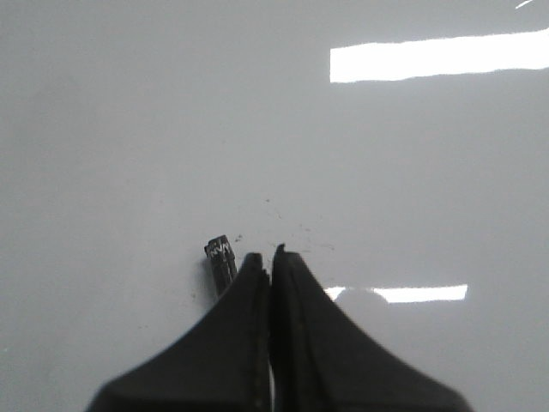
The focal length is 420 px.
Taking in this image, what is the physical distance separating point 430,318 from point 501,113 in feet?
0.641

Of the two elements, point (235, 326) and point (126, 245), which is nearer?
point (235, 326)

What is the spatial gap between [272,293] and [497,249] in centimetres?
29.5

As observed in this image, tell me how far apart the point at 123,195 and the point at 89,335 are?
0.387 ft

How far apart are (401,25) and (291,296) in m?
0.391

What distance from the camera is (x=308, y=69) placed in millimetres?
409

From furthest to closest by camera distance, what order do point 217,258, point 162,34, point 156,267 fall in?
point 162,34
point 156,267
point 217,258

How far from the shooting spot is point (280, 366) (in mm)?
97

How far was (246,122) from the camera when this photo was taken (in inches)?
15.53

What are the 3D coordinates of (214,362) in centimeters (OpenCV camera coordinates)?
(-0.9, 2.7, 6.6)

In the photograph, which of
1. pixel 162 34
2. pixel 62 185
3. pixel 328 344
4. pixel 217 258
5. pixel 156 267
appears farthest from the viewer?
pixel 162 34

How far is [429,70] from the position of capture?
0.402m

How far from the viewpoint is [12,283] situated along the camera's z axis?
14.01 inches

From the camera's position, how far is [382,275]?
1.127 feet

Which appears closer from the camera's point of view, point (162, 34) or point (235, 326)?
point (235, 326)

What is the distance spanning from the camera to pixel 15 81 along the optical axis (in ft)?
1.380

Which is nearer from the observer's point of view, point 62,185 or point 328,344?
point 328,344

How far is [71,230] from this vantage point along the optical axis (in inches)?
14.51

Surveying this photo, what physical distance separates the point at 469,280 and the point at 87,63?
0.404m

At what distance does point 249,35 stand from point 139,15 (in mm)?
117

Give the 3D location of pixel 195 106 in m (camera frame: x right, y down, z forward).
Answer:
(-0.077, -0.076, 0.402)

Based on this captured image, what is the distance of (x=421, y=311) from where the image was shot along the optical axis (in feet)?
1.094

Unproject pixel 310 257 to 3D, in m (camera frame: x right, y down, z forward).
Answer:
(0.030, 0.059, 0.351)
